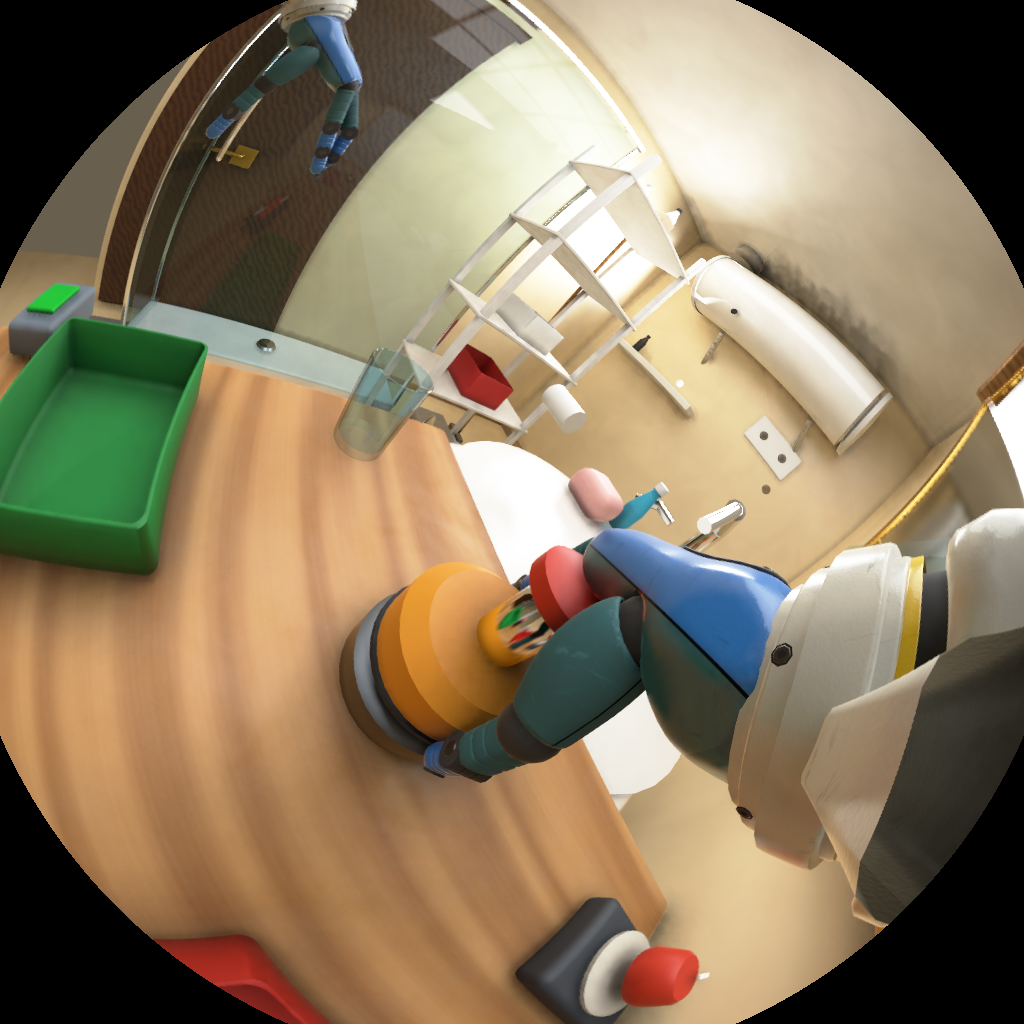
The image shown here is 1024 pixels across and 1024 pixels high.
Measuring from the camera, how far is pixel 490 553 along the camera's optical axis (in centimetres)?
30.6

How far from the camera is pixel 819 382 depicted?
112.1 centimetres

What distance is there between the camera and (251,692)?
0.354 feet

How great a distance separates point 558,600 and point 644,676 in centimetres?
4.1

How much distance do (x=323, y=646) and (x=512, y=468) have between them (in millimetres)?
355

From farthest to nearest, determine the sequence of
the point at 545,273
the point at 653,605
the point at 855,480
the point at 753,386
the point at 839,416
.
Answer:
the point at 545,273, the point at 753,386, the point at 855,480, the point at 839,416, the point at 653,605

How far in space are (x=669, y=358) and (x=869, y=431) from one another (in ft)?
4.85

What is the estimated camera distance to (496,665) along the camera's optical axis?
13.2cm

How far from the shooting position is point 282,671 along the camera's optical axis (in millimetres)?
126

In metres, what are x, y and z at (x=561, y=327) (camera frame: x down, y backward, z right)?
(-1.410, -2.293, 0.378)

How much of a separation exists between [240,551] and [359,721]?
0.11 metres

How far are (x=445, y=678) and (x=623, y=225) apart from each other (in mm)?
1946

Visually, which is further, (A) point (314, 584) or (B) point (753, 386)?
(B) point (753, 386)

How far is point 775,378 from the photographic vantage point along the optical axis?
155.3 centimetres

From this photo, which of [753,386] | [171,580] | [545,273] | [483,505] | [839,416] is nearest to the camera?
[171,580]

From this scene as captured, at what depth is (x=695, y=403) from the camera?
191.8 centimetres

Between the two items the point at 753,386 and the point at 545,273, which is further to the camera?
the point at 545,273

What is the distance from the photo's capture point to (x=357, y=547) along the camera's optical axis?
20.8 centimetres

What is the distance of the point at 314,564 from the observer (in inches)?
6.96

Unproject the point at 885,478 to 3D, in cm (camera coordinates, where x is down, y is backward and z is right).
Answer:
(-19.2, -106.1, 214.6)

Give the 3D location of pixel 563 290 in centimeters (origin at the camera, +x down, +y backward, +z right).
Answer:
(-156.1, -200.2, 36.3)

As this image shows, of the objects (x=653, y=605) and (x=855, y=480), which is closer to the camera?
(x=653, y=605)

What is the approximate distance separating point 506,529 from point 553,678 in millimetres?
281
